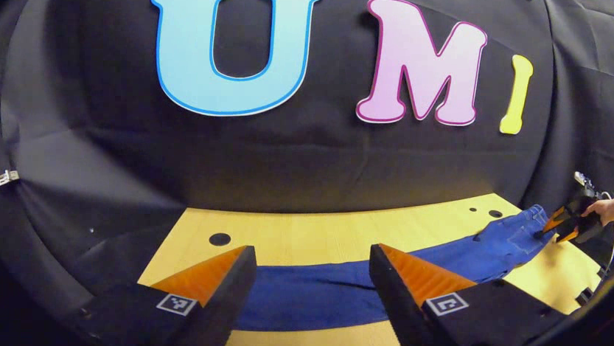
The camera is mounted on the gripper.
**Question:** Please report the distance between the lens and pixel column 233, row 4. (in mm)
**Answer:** about 297mm

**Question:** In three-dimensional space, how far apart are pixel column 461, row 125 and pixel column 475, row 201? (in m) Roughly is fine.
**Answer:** about 0.38m

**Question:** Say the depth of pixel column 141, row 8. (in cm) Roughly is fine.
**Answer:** about 26cm

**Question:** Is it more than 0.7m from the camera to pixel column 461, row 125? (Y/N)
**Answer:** N

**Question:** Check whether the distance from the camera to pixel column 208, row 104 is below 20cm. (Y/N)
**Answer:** N

